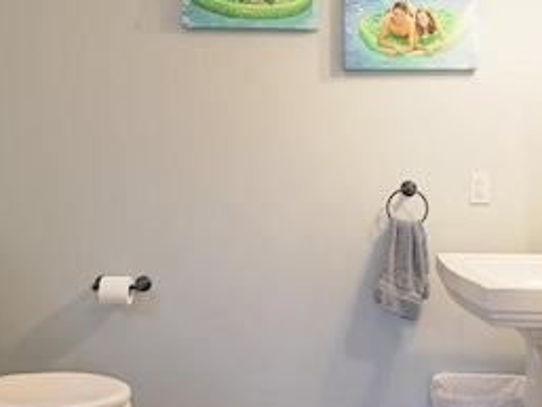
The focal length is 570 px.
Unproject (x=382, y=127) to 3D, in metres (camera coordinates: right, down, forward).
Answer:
(0.43, -0.29, 2.08)

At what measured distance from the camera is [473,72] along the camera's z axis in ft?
6.67

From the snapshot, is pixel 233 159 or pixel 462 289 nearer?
pixel 462 289

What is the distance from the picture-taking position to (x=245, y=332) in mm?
2177

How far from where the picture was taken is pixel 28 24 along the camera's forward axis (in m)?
2.18

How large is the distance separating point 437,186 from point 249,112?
2.49 ft

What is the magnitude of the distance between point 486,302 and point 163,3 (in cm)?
155

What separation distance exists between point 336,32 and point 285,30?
0.19 meters

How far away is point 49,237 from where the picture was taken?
221cm

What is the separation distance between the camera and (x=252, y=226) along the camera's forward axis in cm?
216

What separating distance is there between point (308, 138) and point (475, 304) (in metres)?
0.92

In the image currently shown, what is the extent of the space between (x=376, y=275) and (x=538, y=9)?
1172 millimetres

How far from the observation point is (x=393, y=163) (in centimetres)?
209

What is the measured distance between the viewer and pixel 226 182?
2.15 m

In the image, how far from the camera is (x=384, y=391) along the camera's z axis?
2.13 meters

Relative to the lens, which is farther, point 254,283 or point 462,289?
point 254,283

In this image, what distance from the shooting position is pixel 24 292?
2.23 meters

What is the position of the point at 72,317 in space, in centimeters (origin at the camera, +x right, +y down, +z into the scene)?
(-72, 42, 222)

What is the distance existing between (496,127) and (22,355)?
6.44ft

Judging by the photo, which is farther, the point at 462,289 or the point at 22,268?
the point at 22,268

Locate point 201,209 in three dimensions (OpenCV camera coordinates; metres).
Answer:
(-0.25, 0.02, 2.17)
